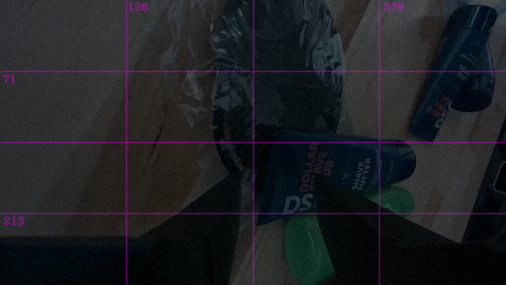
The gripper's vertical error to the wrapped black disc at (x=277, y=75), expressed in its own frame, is two inches up.
